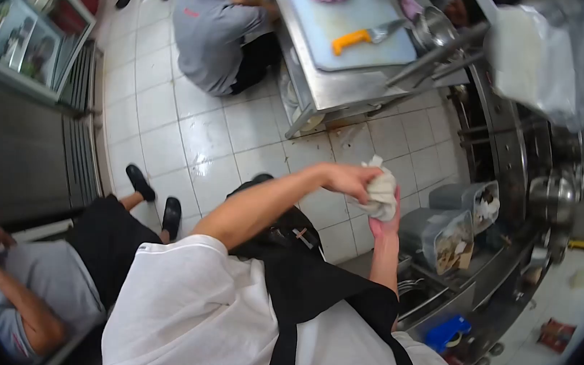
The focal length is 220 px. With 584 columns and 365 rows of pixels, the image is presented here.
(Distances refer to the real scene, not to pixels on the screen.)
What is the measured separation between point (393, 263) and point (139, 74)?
177.4cm

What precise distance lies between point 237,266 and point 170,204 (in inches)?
41.80

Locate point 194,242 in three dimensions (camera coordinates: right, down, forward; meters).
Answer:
(-0.128, 0.081, 0.267)

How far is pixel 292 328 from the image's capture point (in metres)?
0.197

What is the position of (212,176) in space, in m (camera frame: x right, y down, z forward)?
(-0.480, -0.034, 1.291)

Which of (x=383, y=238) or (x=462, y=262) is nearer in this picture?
(x=383, y=238)

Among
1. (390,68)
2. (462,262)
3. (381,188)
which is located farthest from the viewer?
(462,262)

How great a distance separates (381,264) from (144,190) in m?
1.342

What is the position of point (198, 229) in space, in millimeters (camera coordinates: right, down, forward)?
(-147, 76, 326)

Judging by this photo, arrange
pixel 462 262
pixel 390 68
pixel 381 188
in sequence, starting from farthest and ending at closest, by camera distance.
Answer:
pixel 462 262, pixel 390 68, pixel 381 188

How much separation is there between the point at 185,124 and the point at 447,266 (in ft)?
6.071

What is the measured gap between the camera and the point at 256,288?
0.851 ft

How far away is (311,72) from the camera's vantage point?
0.521 meters

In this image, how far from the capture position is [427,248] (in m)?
1.054

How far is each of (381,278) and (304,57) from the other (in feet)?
1.853

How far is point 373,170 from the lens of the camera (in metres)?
0.445

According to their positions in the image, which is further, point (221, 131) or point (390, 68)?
point (221, 131)

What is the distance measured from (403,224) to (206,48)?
1.846m

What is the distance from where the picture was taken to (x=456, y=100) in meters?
1.408

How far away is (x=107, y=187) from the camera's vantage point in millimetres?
1158

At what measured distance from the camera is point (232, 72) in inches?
49.47

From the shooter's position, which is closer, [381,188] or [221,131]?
[381,188]

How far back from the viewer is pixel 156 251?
0.249m
